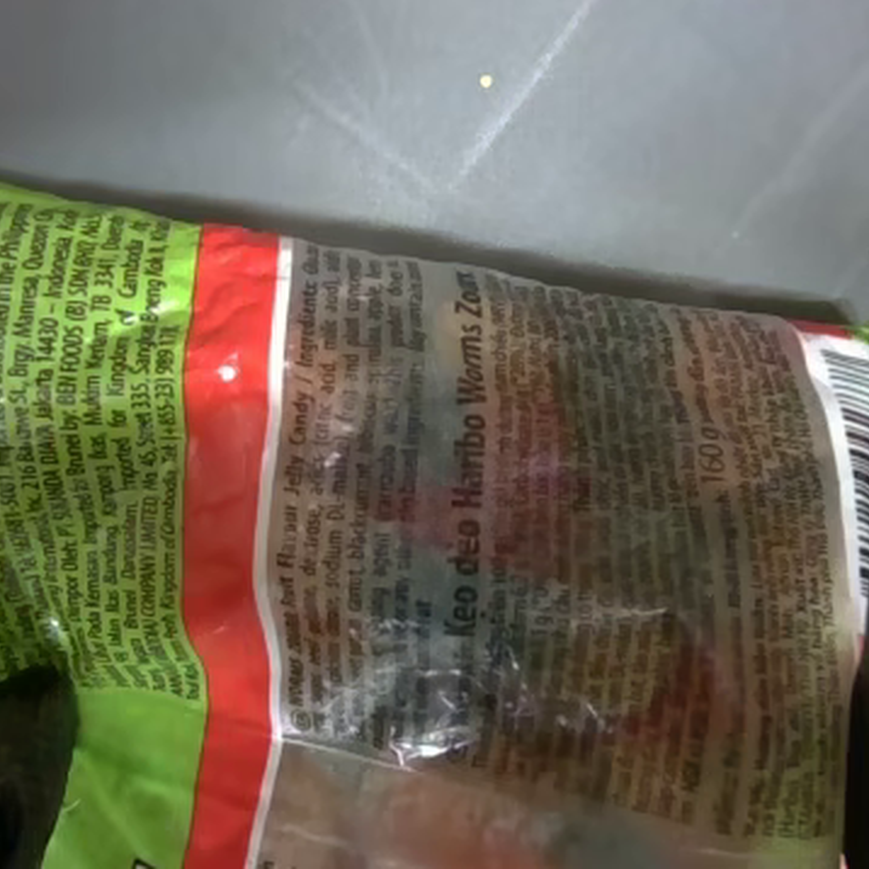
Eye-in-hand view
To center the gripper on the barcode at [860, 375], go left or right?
Confirmed: right.
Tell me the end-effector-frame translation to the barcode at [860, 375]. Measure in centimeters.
You'd move 5.2 cm to the right, 3.7 cm up and 1.9 cm forward.
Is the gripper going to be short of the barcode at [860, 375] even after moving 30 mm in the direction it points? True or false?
False.
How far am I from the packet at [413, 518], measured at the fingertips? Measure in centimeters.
That's about 2.8 cm.
